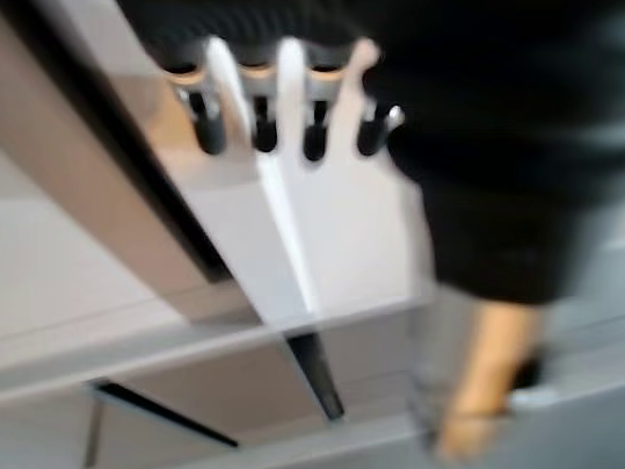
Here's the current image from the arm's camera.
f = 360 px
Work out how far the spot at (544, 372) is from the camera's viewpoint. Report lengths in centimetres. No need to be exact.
10 cm
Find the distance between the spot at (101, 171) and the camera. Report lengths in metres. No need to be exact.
0.19 m
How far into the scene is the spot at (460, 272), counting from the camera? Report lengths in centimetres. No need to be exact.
8 cm
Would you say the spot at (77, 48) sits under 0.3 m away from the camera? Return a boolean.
true
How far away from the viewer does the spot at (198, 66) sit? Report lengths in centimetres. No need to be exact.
10 cm
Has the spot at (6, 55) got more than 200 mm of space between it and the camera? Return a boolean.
false
